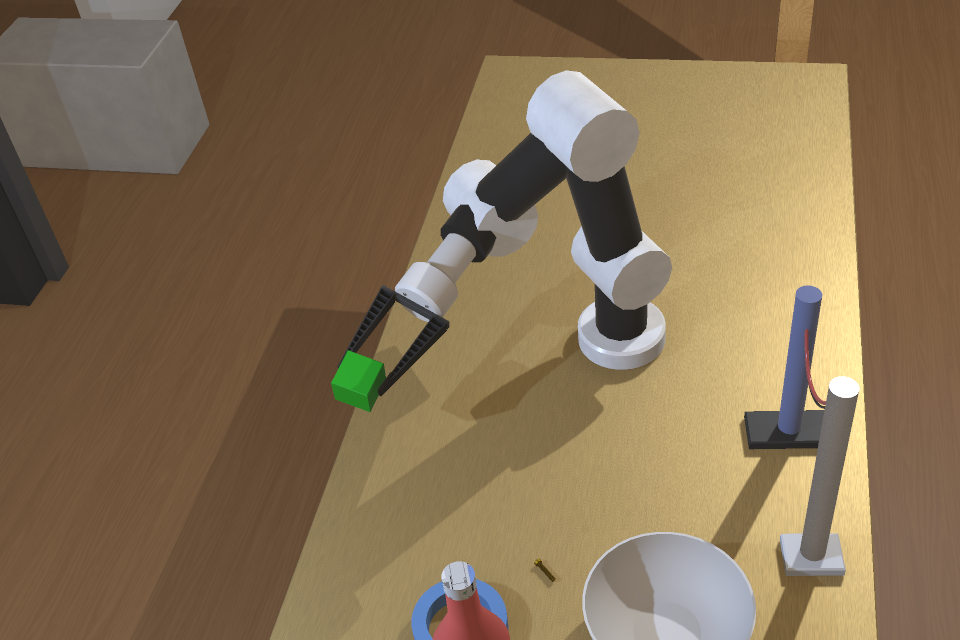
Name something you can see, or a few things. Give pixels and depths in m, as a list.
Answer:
- block [358,381]: 1.386 m

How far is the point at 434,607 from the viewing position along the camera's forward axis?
51.71 inches

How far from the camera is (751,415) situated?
4.841 feet

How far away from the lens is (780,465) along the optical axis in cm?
143.1

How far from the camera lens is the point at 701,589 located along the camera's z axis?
1296 millimetres

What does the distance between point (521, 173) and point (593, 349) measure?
0.979 feet

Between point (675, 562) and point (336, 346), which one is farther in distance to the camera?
point (336, 346)

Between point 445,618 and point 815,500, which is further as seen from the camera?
point 815,500

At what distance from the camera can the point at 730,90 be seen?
2.052 metres

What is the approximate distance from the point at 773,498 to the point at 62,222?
87.84 inches

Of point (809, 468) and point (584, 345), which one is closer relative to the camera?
point (809, 468)

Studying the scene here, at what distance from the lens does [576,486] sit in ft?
4.716

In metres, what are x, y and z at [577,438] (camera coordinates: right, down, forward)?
(0.130, 0.157, 1.494)

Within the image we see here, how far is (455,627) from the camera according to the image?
103.9cm

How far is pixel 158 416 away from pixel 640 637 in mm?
1480

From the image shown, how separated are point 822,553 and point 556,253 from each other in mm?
660

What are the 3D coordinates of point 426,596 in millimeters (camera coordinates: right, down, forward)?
(-62, 323, 1313)

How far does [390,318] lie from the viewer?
5.568 ft
